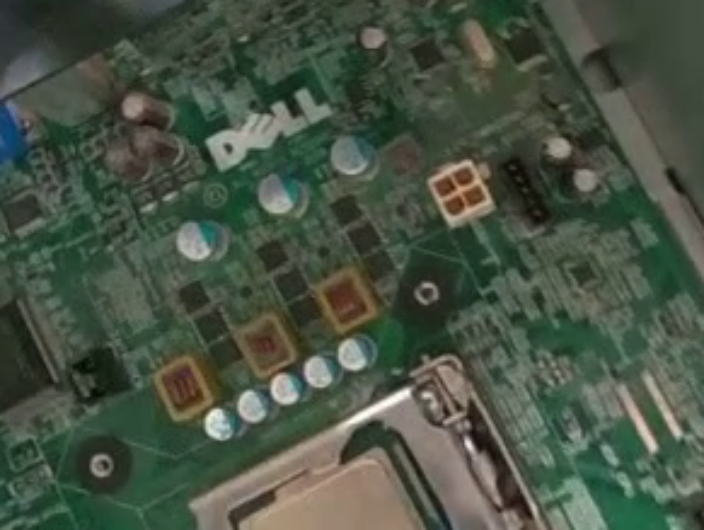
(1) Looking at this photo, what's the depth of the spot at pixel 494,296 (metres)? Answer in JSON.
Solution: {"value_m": 0.195}
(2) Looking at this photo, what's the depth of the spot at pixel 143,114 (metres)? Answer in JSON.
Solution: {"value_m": 0.195}
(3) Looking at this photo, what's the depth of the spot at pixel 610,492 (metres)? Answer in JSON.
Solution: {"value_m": 0.190}
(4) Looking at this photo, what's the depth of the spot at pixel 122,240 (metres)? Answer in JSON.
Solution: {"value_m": 0.206}
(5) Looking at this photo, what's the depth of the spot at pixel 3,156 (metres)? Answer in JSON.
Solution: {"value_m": 0.207}
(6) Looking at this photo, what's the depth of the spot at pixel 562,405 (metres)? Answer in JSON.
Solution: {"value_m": 0.192}
